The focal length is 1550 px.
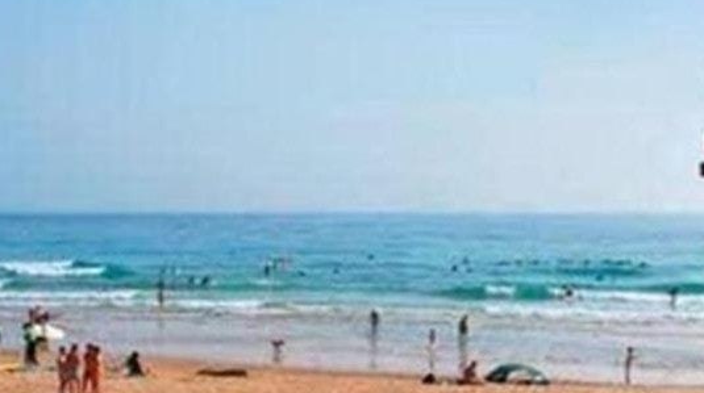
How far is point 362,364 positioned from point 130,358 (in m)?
5.83

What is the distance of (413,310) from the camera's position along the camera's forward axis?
5306cm

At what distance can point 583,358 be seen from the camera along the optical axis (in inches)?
1504

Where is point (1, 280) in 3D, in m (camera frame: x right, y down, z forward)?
(-15.60, 3.79, 70.43)

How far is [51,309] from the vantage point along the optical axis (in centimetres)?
5415

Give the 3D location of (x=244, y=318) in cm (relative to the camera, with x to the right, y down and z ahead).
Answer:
(-348, 397, 5042)

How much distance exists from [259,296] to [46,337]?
24.1m

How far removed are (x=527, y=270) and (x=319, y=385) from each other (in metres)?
49.7

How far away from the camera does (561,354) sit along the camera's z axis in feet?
129

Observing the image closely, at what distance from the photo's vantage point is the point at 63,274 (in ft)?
246

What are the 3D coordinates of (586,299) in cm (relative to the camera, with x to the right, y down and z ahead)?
(901, 394, 5923)

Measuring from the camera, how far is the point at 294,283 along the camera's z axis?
227ft

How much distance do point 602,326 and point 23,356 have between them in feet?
60.8

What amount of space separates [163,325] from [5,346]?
7.33 m

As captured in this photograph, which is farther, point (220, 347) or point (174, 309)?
point (174, 309)

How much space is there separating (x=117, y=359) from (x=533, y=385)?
35.5 ft

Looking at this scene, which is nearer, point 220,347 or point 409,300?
point 220,347

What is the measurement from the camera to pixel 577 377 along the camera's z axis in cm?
3381

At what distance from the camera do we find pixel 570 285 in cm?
6611

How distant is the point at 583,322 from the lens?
48.9 m

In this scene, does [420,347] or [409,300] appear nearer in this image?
[420,347]
